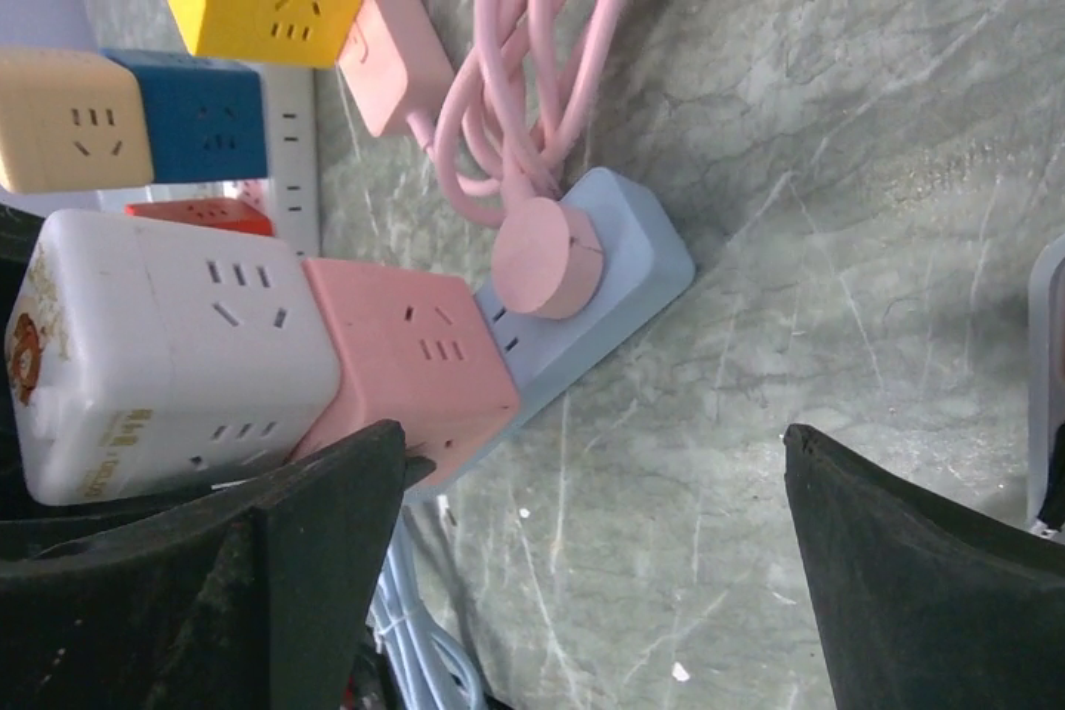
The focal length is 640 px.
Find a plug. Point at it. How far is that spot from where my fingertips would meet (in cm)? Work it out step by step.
Where the fingertips would meet: pixel (593, 432), depth ≈ 14.9 cm
Plug: pixel (64, 136), depth ≈ 29.0 cm
Forward = object depth − fingertip depth = 29.0 − 14.9 = 14.1 cm
Right of the fingertips ≈ -24.7 cm
Down from the fingertips ≈ -11.7 cm
Distance = √(forward² + right² + down²) = √(14.1² + (-24.7)² + (-11.7)²) = 30.8 cm
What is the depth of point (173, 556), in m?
0.071
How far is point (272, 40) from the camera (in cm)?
27.1
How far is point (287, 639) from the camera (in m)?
0.096
